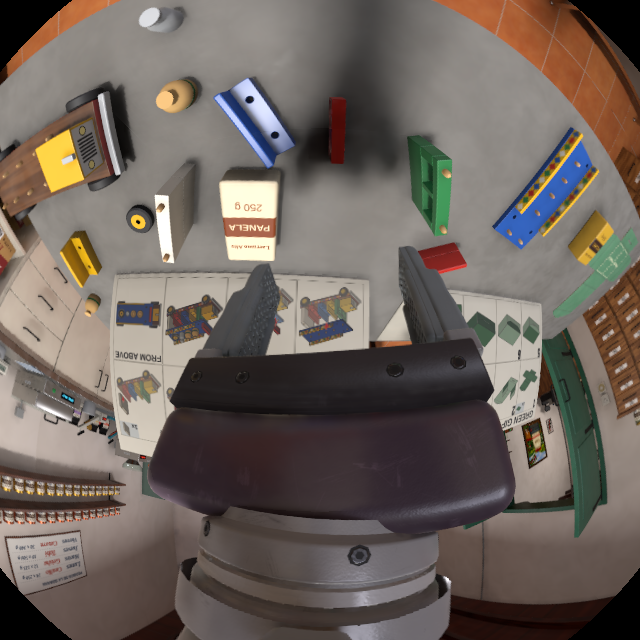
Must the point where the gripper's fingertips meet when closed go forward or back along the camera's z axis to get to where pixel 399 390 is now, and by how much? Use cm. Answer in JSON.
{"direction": "back", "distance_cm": 9.5}

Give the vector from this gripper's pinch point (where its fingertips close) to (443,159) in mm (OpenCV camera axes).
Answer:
(87, -96, -5)

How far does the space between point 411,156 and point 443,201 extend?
0.067 m

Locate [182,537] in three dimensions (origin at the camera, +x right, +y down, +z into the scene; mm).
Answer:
(-2343, 3706, 2487)

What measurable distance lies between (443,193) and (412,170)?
0.064m

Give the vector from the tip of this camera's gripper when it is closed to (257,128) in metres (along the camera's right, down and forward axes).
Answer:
(-0.064, -0.136, 0.011)

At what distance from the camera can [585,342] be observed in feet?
3.978

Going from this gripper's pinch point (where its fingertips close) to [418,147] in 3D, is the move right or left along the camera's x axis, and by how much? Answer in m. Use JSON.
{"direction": "right", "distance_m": 0.080}

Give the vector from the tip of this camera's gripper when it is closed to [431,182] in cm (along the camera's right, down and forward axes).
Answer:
(9.8, -10.3, 4.2)

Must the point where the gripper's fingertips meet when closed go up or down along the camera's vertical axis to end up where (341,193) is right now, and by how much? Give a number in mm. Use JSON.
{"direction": "up", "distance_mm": 111}

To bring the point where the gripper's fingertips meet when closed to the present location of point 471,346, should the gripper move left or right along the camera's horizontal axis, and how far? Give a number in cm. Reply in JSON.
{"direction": "right", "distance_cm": 3.3}

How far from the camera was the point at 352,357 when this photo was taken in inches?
2.62

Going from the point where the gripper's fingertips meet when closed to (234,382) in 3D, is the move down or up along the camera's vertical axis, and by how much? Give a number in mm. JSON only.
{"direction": "down", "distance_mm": 48}

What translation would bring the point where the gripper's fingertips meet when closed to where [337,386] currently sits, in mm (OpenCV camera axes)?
(-5, 46, -90)

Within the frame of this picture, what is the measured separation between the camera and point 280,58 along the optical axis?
11.7 cm

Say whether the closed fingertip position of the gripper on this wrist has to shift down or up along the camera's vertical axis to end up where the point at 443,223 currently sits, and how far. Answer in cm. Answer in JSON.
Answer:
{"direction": "up", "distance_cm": 6.2}

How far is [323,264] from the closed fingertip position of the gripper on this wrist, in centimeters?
19.5

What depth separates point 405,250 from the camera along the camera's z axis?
12.9 cm

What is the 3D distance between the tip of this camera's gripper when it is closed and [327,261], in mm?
192

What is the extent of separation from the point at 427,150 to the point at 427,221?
3.07 inches
